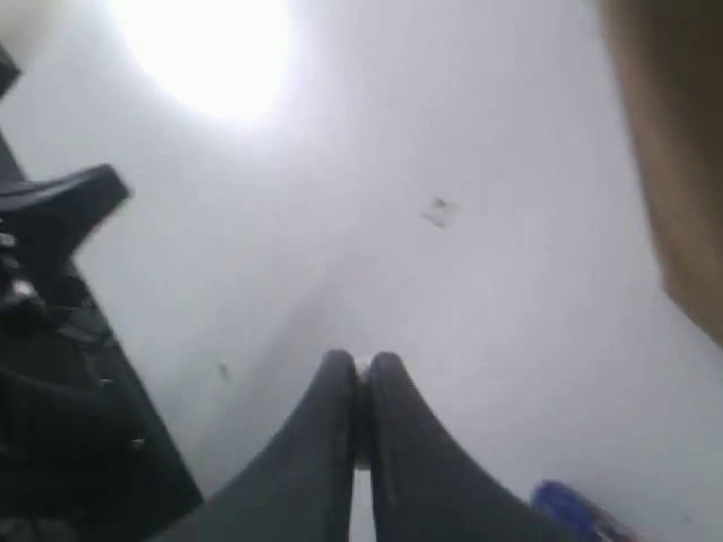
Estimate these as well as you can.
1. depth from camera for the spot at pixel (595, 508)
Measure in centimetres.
Its depth is about 29.2 cm.
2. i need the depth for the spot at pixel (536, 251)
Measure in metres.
The spot at pixel (536, 251) sits about 0.367 m away.
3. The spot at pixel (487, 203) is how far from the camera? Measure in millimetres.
397 mm or so.
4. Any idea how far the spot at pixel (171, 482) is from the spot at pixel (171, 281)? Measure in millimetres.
Looks like 179 mm.
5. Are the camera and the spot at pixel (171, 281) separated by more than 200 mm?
Yes.
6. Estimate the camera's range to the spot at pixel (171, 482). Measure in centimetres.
43.3 cm.
